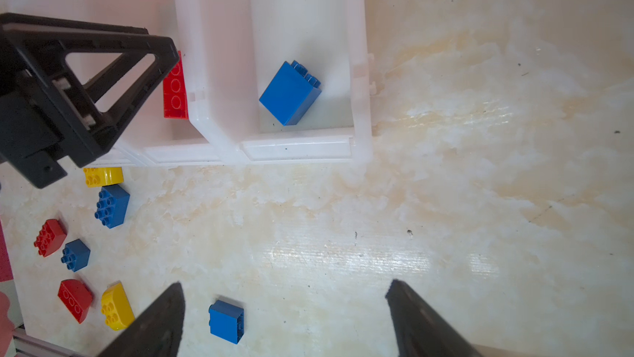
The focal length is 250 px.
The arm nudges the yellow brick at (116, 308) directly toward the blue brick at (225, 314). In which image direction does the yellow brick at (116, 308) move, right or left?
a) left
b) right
b) right
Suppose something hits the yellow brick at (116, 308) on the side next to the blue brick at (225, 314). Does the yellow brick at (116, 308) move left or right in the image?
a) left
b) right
a) left
